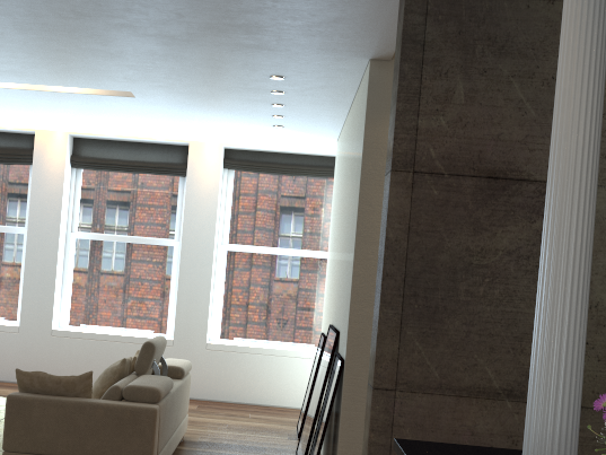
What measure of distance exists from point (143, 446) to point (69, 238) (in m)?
6.02

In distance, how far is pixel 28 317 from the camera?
11.6 m

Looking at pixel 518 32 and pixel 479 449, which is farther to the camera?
pixel 518 32

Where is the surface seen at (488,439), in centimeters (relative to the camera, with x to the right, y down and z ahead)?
(84, 97, 463)

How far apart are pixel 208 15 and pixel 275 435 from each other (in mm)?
4834

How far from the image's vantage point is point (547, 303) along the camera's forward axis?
11.3 feet

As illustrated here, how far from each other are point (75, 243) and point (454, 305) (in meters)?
8.11

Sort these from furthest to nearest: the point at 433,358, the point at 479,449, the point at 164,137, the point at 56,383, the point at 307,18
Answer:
the point at 164,137 → the point at 56,383 → the point at 307,18 → the point at 433,358 → the point at 479,449

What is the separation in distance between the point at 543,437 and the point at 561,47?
132 centimetres

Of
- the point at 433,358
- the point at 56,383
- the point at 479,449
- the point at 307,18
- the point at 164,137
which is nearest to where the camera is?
the point at 479,449

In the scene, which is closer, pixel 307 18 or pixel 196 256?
pixel 307 18

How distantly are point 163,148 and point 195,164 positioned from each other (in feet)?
1.82

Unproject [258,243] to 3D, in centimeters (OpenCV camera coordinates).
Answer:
(-53, 19, 1206)

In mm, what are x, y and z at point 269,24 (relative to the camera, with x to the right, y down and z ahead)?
(-206, -1208, 6029)

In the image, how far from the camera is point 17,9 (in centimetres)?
605

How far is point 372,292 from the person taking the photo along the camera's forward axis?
6697 mm

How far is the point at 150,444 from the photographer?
21.0 feet

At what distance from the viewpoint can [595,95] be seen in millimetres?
3457

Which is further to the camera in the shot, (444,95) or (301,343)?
(301,343)

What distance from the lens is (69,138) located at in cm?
1179

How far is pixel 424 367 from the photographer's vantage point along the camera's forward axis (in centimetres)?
463

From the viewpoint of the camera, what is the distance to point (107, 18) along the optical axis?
6.13 metres

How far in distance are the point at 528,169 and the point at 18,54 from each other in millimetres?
4262
